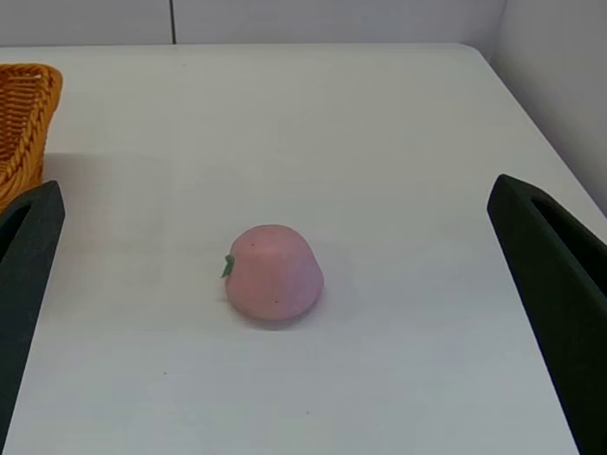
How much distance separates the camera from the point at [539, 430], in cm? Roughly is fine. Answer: 29 cm
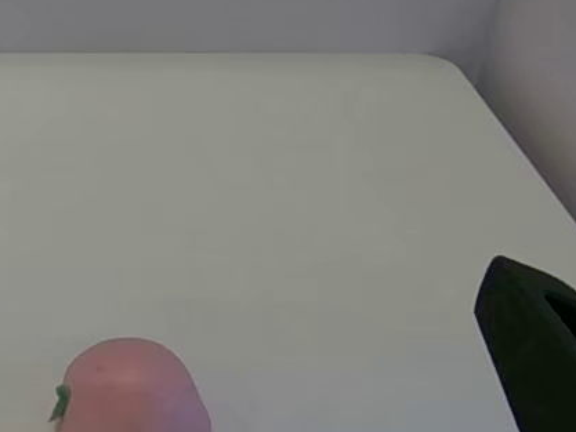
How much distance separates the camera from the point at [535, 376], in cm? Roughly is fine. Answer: 12 cm
